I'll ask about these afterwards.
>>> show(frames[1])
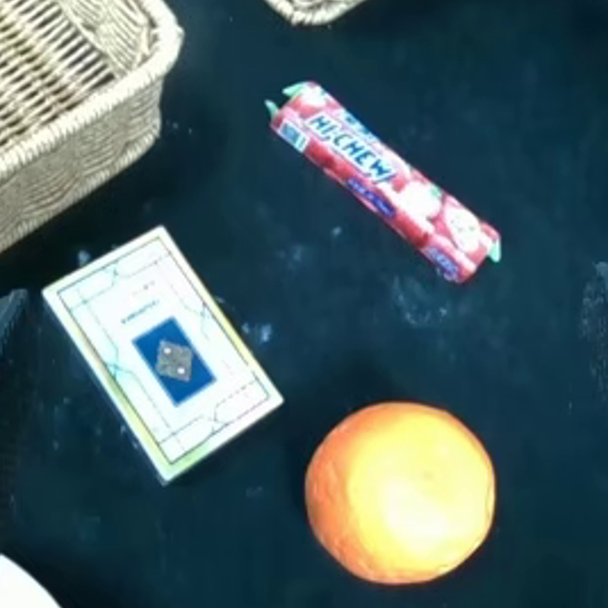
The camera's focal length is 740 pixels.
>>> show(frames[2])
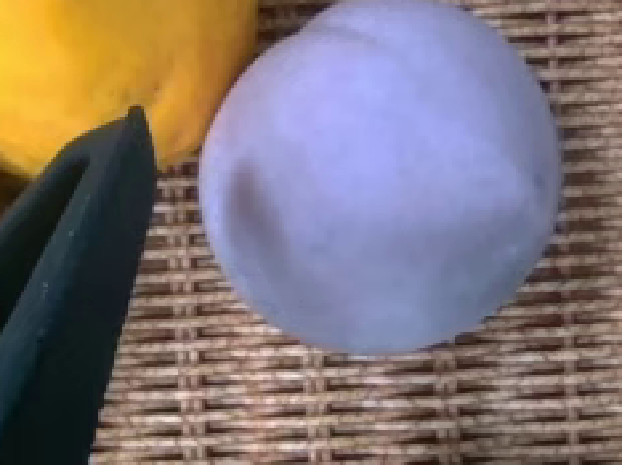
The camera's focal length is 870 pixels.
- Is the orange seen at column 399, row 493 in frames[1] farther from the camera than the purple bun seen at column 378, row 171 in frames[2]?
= yes
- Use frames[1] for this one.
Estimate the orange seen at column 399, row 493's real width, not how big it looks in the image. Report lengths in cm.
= 6.8
